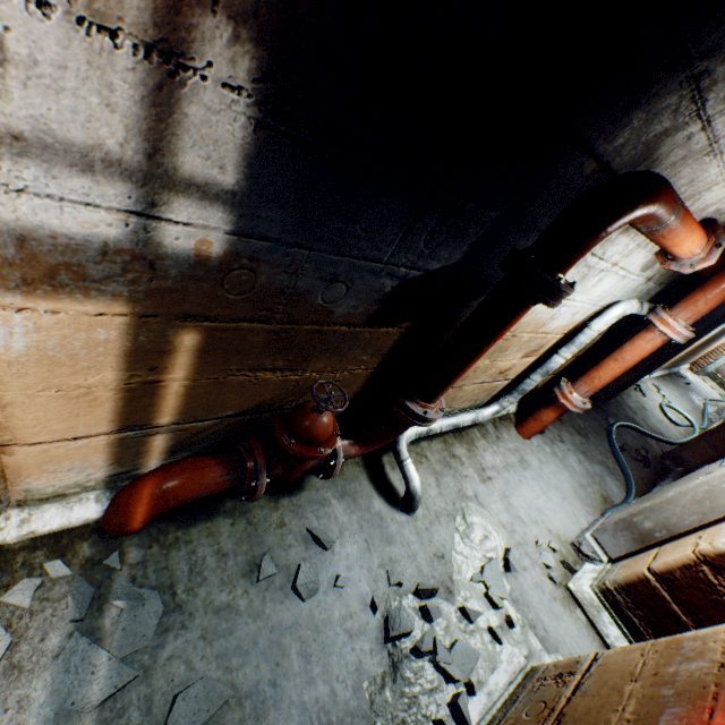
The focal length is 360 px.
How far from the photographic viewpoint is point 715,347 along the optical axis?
1178 centimetres

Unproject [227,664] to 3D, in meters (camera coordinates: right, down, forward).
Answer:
(-0.61, 1.36, 1.63)

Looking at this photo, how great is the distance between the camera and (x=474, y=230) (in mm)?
1506

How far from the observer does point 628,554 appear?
123 inches

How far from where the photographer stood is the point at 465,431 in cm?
370

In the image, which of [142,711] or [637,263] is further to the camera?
[637,263]

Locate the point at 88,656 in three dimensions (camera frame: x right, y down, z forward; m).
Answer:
(-1.06, 1.14, 1.41)

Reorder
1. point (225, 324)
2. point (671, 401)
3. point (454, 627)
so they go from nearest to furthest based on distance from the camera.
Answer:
point (225, 324)
point (454, 627)
point (671, 401)

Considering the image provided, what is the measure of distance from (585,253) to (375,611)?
2.18 metres

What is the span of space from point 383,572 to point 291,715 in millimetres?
832

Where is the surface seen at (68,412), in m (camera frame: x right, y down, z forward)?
(-1.02, 0.18, 1.26)

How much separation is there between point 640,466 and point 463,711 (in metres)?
4.86

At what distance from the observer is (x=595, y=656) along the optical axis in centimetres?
184

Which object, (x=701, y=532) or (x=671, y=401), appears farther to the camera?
(x=671, y=401)

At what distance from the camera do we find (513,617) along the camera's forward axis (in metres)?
2.41

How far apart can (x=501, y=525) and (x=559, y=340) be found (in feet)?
5.56

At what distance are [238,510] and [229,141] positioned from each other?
1903 millimetres

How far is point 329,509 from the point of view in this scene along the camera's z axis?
238 cm

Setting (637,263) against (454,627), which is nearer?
(454,627)

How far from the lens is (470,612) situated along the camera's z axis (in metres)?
2.29

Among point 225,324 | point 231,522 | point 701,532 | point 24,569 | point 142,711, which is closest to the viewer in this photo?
point 225,324

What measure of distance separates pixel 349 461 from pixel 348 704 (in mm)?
1329

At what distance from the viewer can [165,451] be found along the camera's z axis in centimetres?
173
